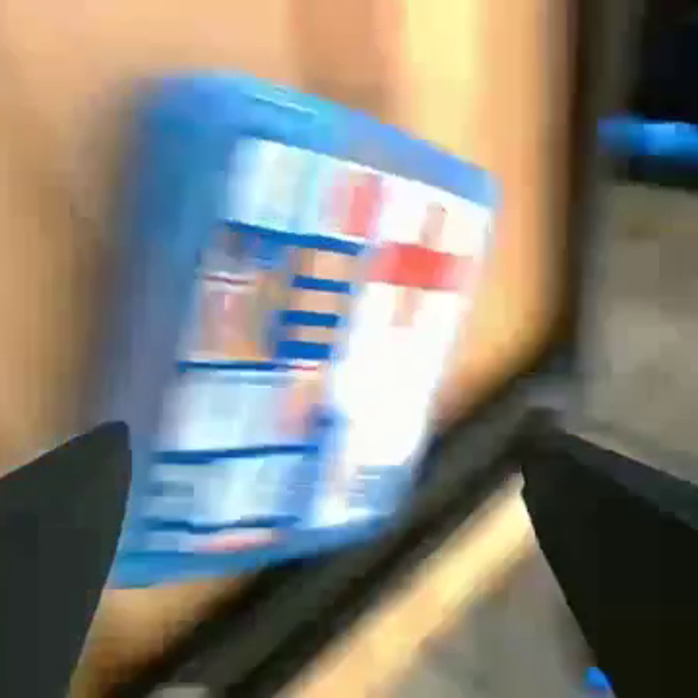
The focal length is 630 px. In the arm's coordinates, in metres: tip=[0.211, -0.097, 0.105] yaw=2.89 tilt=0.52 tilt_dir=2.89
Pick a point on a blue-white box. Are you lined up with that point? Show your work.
Blue-white box: at (297, 332)
Where the gripper would land: (137, 295)
Gap right in the image: about 0.037 m
Gap up in the image: about -0.007 m
Image right, in the arm's axes = (cos(yaw), sin(yaw)) = (cos(2.89), sin(2.89)) = (-0.969, 0.249)
Image up, in the arm's axes = (-sin(yaw), cos(yaw)) = (-0.249, -0.969)
Move = gap right * image right + gap up * image up = 0.037 * (-0.969, 0.249) + (-0.007) * (-0.249, -0.969) = (-0.034, 0.016) m
Target = tip + move = (0.211, -0.097) + (-0.034, 0.016) = (0.177, -0.081) m
Distance to move = sqrt((-0.034)^2 + 0.016^2) = 0.038 m
Lined up (within 0.02 m)? 0.038 >= 0.02, so no
